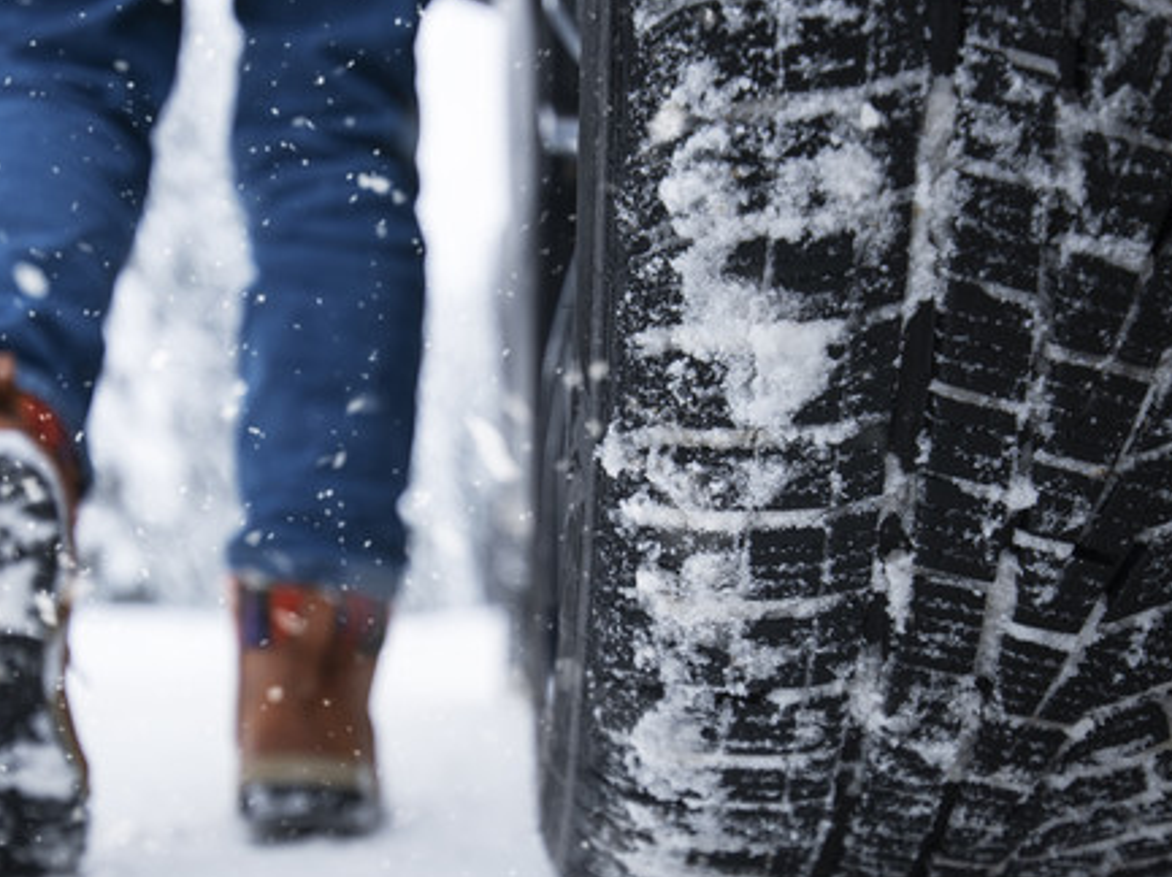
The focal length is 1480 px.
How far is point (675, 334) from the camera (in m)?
0.554
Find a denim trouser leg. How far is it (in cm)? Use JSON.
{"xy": [328, 253], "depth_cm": 103.7}
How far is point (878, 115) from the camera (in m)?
0.527
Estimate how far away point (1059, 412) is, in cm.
54.5
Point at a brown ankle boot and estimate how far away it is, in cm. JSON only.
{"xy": [307, 710], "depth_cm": 100.9}
